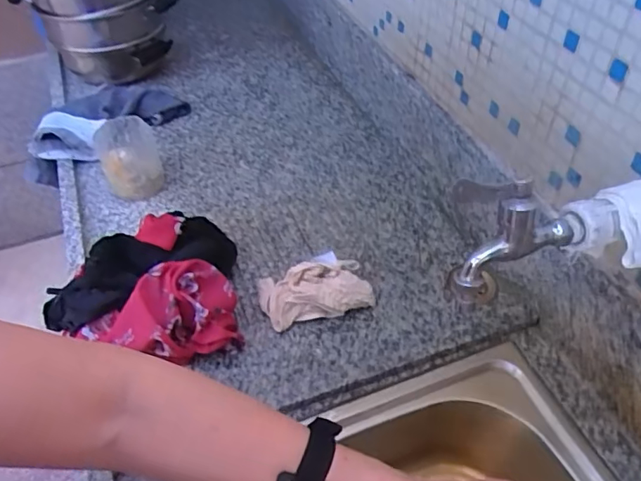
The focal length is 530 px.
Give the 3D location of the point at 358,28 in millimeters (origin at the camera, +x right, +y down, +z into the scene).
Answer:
(75, -421, 1047)

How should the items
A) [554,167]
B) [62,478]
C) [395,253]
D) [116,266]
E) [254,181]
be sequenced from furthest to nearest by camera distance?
1. [62,478]
2. [254,181]
3. [395,253]
4. [116,266]
5. [554,167]

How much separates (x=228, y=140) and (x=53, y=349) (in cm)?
76.6

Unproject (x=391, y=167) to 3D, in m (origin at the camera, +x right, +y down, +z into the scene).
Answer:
(0.134, -0.137, 0.986)

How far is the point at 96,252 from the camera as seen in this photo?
0.724 meters

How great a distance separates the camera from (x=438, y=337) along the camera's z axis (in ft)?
2.269

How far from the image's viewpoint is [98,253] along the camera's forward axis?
28.45 inches

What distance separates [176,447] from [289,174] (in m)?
0.677

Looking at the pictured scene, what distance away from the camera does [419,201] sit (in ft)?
2.998

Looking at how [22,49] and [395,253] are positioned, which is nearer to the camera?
[395,253]

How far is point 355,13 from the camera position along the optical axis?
1064 millimetres

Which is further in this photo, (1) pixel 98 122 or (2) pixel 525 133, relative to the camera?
(1) pixel 98 122

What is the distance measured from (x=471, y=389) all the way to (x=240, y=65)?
936 millimetres

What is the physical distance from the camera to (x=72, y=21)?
1.043 meters

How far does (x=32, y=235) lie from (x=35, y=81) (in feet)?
1.927

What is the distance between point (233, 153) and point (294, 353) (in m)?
0.464

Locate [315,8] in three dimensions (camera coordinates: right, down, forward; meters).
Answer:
(-0.011, -0.535, 1.213)

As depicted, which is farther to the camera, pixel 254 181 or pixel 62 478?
pixel 62 478

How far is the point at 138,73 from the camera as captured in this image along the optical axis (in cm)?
116.9

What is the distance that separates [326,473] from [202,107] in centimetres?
91.4

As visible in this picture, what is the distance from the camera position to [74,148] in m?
0.942

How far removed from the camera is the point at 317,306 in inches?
28.25

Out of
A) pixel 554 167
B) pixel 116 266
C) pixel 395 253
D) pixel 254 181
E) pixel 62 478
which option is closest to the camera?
pixel 554 167
